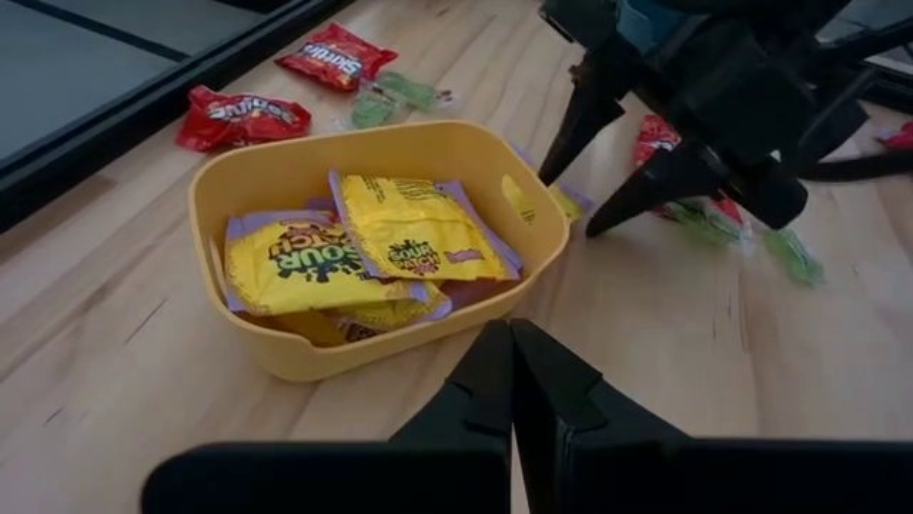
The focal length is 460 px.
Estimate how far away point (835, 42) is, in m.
0.517
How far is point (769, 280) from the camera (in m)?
0.302
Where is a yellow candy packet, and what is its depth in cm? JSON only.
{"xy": [422, 237], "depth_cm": 21.4}
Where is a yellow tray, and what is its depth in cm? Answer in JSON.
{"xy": [264, 177], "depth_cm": 21.8}
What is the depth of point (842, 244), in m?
0.342
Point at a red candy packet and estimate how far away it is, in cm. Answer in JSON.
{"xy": [233, 120], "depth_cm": 29.3}
